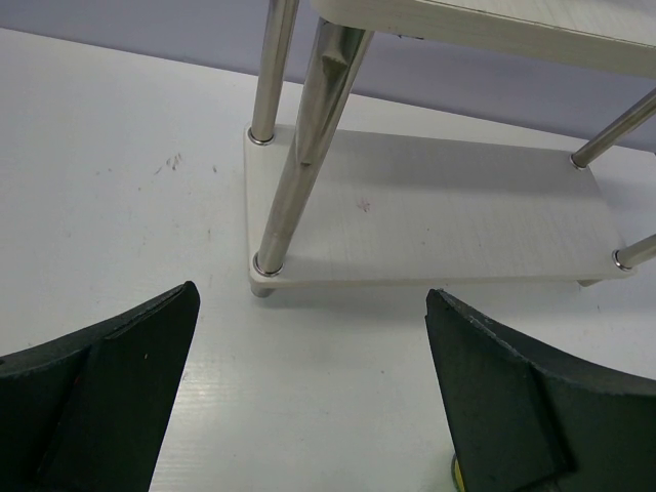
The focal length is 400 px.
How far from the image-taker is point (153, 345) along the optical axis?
11.3 centimetres

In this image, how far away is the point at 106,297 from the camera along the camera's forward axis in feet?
1.309

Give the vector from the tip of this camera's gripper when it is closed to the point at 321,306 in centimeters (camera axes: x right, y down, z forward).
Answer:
(0.0, 4.8, 30.4)

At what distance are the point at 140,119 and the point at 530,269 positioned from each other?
1.671ft

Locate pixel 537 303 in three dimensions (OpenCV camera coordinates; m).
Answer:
(0.282, 0.074, 0.532)

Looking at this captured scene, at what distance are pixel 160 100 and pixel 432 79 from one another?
388 mm

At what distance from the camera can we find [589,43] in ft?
0.561

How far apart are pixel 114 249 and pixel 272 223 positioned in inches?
8.37

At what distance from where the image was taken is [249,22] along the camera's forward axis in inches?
20.11

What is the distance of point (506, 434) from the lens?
3.26 inches

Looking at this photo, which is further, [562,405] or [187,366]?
[187,366]

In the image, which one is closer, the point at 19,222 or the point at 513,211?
the point at 19,222

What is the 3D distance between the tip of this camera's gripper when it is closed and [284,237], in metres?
0.181

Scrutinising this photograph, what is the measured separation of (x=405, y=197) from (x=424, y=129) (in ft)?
0.671

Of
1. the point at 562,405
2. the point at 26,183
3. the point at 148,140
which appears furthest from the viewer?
the point at 148,140

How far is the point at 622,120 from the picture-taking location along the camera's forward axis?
1.664 feet

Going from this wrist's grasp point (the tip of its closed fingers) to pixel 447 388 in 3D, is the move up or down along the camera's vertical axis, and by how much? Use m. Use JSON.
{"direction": "down", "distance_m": 0.025}

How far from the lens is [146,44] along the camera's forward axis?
1.753 feet

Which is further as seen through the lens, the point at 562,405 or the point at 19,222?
the point at 19,222

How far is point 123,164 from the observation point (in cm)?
46.7

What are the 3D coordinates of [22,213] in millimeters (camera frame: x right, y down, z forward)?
(-317, -36, 413)

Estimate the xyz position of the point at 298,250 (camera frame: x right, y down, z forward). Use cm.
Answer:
(-2.8, 0.2, 40.3)

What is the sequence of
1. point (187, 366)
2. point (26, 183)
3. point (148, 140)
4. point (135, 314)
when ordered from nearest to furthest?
point (135, 314), point (187, 366), point (26, 183), point (148, 140)

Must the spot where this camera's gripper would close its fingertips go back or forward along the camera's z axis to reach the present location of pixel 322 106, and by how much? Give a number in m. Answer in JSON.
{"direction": "forward", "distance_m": 0.052}

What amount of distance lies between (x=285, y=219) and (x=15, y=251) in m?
0.296

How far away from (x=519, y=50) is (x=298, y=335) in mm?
336

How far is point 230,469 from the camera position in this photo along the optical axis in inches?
14.28
